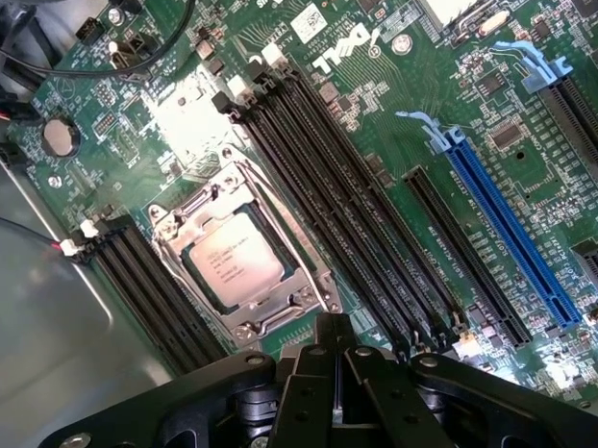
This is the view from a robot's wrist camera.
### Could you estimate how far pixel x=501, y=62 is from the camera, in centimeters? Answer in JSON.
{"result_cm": 14.9}

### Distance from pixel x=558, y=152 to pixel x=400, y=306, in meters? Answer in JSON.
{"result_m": 0.092}

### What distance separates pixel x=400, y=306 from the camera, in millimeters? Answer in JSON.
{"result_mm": 178}

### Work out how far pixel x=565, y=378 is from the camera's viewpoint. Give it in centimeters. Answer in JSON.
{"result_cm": 16.9}

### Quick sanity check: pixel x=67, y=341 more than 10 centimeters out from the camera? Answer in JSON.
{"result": true}

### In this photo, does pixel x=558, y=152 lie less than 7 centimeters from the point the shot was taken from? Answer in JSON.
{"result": false}

